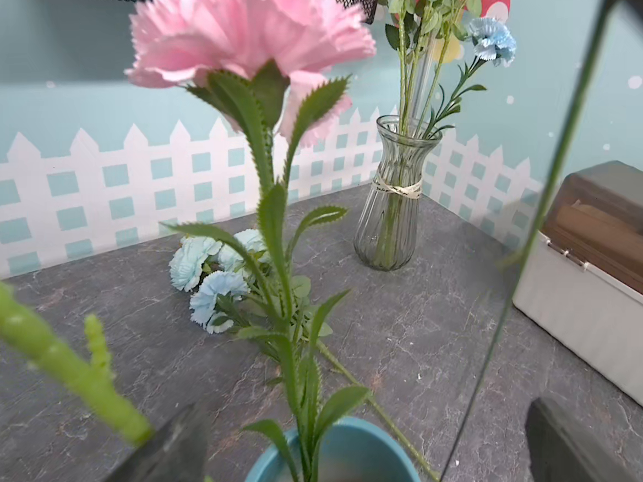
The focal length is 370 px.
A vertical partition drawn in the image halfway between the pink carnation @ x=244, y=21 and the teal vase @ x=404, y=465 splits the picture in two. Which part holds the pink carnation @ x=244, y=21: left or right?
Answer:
Left
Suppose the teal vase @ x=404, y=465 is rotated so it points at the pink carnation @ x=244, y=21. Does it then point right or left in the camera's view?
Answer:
Left
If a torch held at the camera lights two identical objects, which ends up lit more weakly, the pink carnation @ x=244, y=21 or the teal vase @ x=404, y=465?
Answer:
The teal vase
